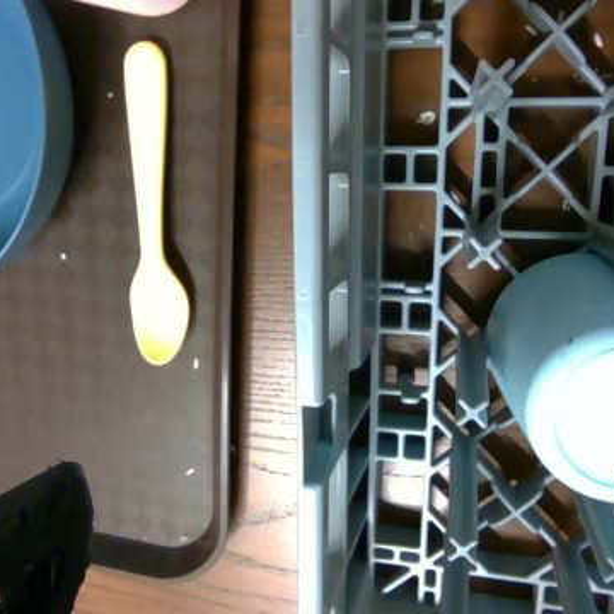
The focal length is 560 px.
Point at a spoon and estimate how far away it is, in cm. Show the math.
Pixel: (159, 299)
Edge pixels: (135, 45), (165, 363)
Apparent size = sqrt((165 - 135)**2 + (363 - 45)**2) = 319 px
Actual size ~ 16.0 cm
Distance = focal length * actual size / apparent size = 560 * 16.0 / 319 = 28.1 cm
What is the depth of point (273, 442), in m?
0.31
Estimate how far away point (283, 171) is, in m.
0.27
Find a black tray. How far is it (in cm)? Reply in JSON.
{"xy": [50, 393], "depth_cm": 32.7}
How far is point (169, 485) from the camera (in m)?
0.32
